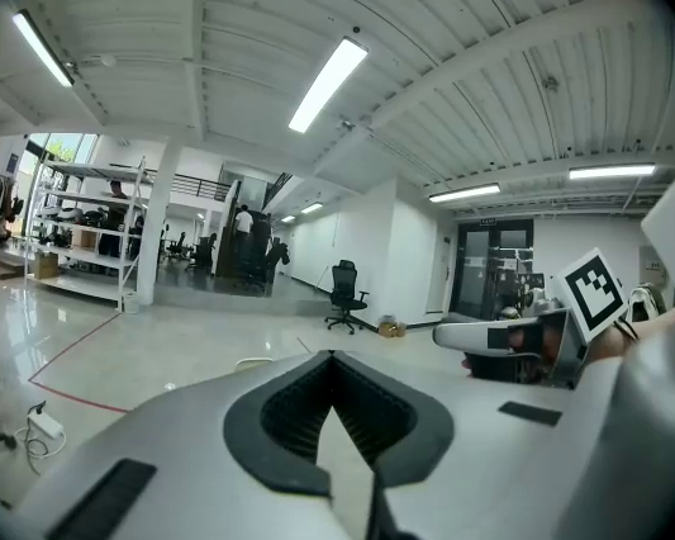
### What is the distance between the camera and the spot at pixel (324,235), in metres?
5.03 metres

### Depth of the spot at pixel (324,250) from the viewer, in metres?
4.94 metres

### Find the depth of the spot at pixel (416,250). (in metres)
3.48 metres

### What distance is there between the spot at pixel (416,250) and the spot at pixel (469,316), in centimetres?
226 centimetres

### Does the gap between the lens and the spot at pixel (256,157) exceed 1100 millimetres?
yes

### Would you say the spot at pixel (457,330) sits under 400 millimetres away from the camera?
yes

